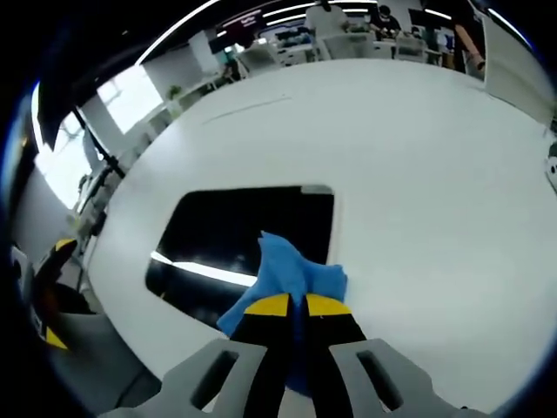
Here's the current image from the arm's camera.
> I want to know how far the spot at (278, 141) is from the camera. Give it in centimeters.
27.3 cm
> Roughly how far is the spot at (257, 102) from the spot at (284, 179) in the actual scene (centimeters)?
36.0 cm
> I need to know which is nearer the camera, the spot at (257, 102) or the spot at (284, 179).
the spot at (284, 179)
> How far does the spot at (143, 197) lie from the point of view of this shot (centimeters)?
33.4 cm
